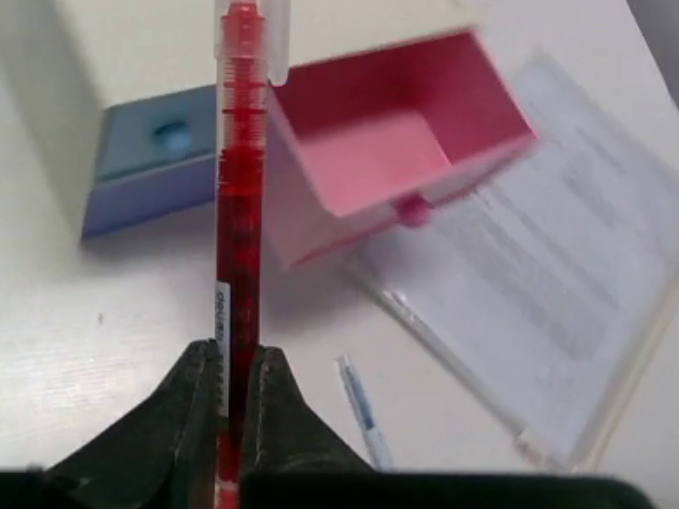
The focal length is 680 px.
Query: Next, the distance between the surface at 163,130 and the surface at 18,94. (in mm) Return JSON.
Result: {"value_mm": 158}
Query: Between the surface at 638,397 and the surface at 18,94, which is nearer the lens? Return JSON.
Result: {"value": "surface at 18,94"}
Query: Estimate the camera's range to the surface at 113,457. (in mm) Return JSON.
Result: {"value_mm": 81}
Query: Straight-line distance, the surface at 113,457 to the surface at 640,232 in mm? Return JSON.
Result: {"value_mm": 626}
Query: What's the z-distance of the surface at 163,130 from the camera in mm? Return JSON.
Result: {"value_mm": 336}
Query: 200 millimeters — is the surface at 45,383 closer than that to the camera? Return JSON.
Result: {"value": false}
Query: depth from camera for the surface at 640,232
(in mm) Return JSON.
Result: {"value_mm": 633}
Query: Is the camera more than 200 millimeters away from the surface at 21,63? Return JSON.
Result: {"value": true}
